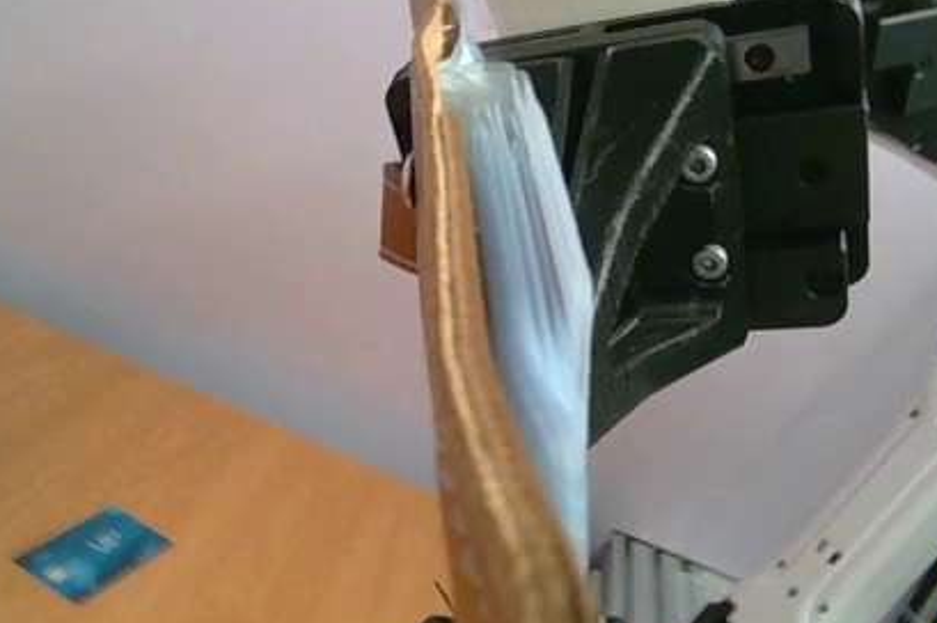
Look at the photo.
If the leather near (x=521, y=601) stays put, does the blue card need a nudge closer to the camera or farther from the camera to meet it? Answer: closer
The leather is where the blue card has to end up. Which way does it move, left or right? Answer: right
